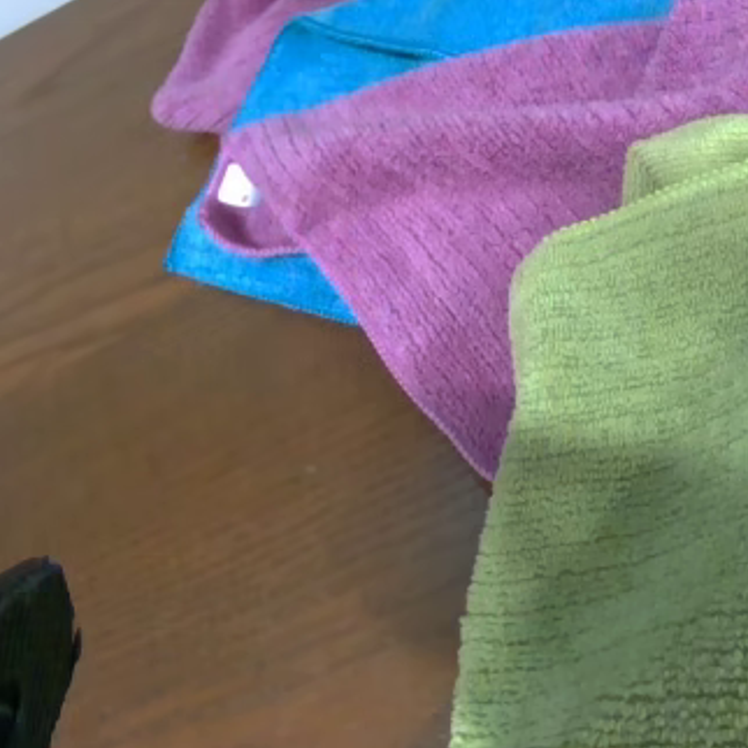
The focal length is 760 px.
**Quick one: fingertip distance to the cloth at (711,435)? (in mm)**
approx. 103 mm

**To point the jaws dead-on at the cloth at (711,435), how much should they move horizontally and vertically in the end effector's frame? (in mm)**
right: 65 mm / down: 21 mm

